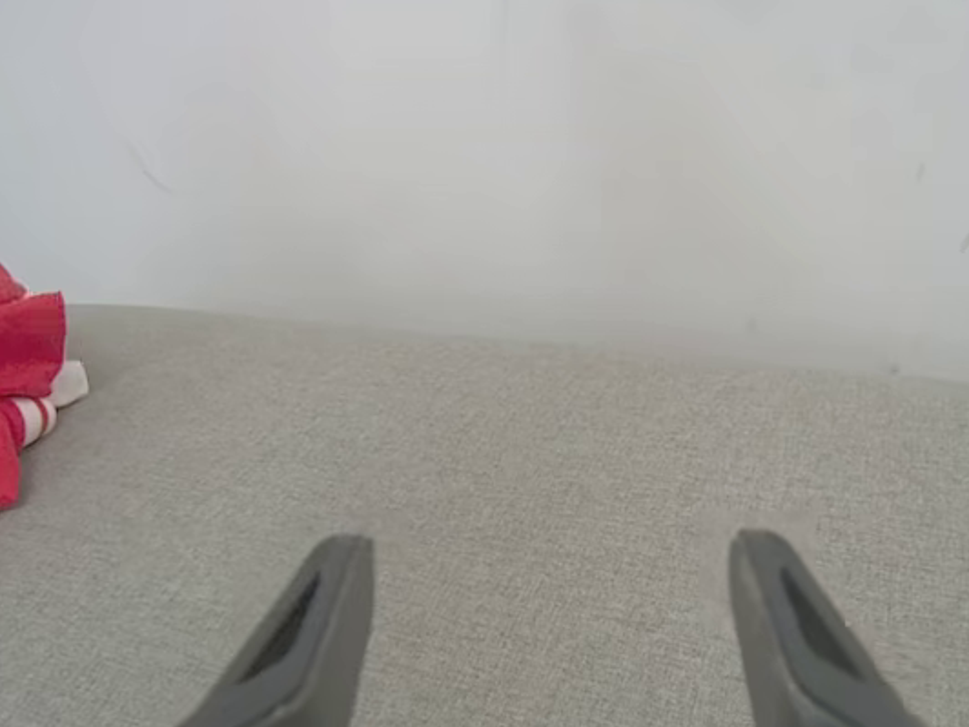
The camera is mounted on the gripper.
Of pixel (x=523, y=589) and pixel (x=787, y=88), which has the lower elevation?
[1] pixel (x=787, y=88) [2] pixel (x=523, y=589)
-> [2]
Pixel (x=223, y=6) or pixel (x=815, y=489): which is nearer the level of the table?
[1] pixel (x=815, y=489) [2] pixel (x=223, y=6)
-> [1]
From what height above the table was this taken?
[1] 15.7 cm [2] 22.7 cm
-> [2]
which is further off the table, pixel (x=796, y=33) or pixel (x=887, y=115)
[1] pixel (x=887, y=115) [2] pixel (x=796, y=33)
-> [2]
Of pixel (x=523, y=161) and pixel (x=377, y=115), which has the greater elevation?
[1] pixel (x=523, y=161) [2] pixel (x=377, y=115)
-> [2]
